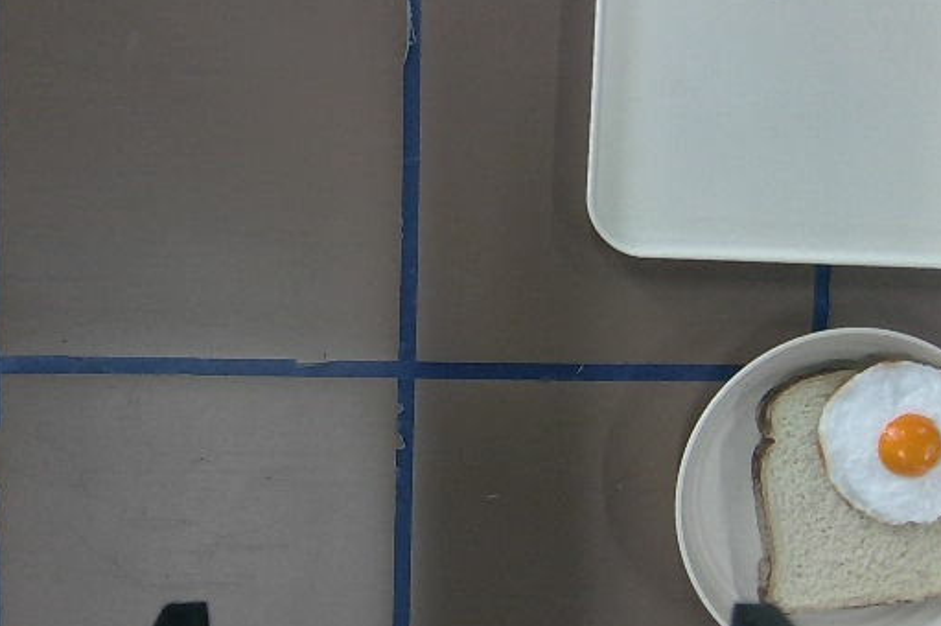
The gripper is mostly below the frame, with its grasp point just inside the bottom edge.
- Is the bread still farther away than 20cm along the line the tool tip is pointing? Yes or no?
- yes
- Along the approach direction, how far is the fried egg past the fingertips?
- 30.9cm forward.
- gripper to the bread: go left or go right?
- Right, no doubt.
